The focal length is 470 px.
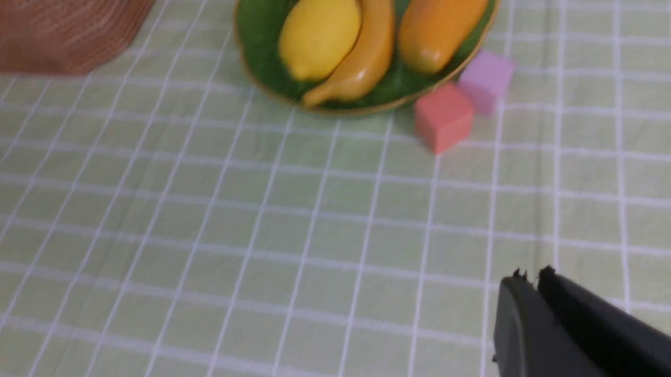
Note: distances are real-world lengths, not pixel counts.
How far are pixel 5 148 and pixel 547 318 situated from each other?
566mm

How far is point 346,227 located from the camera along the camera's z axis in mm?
393

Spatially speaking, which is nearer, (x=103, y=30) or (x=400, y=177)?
(x=400, y=177)

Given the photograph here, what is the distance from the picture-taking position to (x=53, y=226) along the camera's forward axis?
1.431 ft

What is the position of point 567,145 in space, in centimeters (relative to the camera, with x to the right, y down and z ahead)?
(18.5, -4.3, 39.8)

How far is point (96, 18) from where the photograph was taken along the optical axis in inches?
19.11

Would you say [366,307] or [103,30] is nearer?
[366,307]

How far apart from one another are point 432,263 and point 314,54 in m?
0.201

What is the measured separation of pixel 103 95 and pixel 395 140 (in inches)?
12.43

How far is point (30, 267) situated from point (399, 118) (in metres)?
0.353

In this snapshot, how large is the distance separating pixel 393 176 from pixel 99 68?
1.159 ft

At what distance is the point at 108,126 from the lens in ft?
1.584

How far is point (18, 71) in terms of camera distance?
530 mm

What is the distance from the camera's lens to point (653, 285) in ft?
1.103

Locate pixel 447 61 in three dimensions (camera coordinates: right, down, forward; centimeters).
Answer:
(8.9, -11.8, 41.4)

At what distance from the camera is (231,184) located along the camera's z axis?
1.413 ft

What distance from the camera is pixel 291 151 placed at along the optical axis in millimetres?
437

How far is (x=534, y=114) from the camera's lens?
41.6 centimetres

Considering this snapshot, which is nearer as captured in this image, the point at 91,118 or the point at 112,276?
the point at 112,276

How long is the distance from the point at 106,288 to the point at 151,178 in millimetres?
106

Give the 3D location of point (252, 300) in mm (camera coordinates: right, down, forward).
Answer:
(-73, 82, 376)
